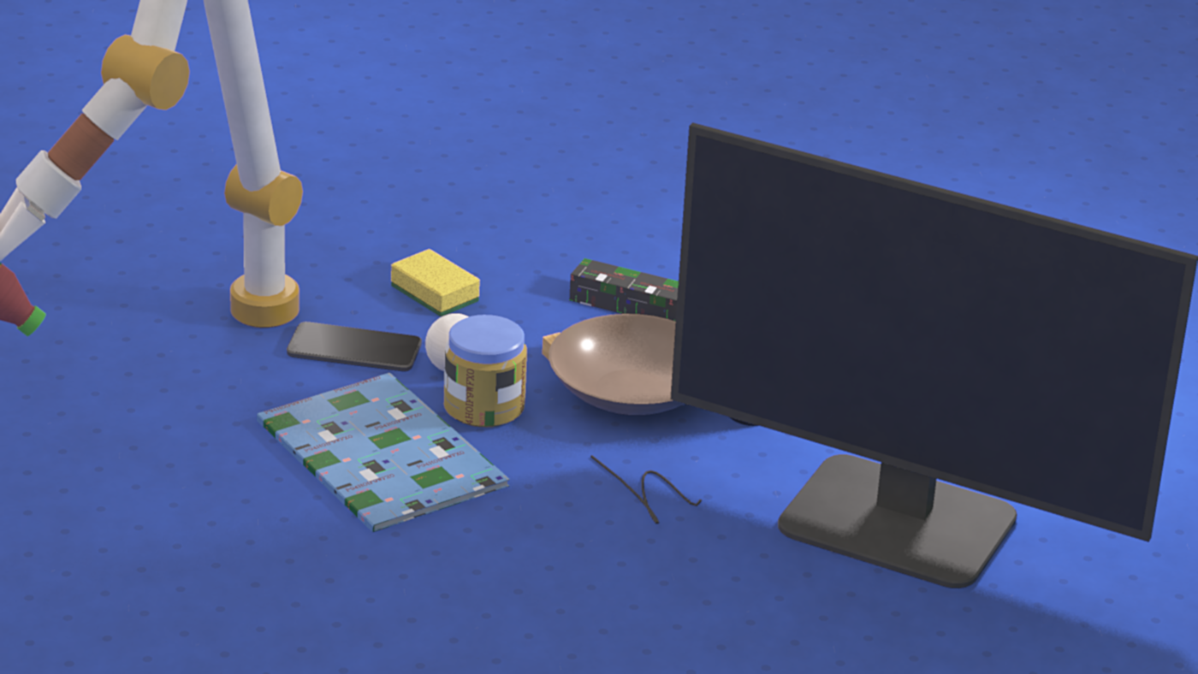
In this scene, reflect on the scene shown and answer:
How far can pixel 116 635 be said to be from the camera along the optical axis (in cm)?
308.0

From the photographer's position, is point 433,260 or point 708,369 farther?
point 433,260

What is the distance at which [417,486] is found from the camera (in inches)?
130.30

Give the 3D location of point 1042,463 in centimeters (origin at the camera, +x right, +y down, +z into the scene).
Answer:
(45.0, 12.8, 318.6)

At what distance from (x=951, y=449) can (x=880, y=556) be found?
0.133 m

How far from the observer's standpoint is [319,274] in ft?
12.123

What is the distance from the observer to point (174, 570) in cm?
317.7

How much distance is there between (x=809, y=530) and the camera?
3271mm

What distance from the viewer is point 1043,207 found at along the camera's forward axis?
3.920 m

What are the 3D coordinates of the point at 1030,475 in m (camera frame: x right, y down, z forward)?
(0.440, 0.141, 3.199)

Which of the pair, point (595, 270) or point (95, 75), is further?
point (95, 75)

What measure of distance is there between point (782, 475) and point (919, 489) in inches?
6.55

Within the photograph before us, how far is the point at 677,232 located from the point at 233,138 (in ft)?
2.031

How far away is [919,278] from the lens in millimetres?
3151

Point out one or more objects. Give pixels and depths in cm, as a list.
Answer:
- book (382, 452): 336.2 cm

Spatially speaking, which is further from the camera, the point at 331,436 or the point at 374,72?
the point at 374,72

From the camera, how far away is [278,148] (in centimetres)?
396.0

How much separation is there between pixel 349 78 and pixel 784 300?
1.082 m
